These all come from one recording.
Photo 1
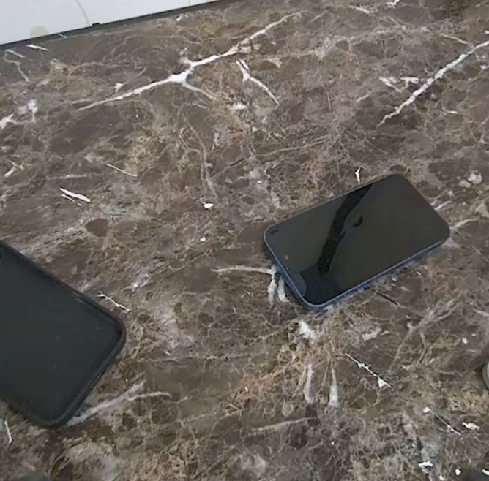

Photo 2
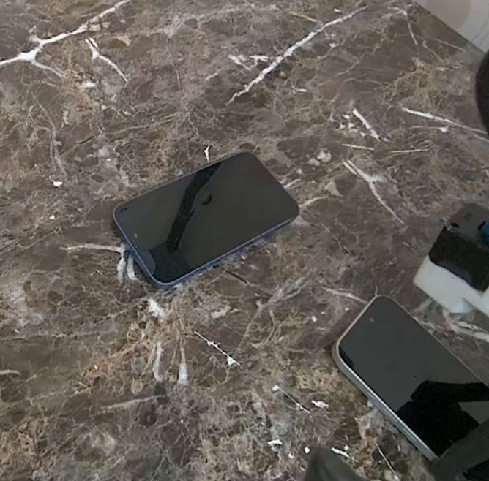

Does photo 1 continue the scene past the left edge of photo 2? Yes
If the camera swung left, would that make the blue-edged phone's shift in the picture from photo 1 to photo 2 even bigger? No
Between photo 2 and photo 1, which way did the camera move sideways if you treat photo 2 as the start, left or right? Left
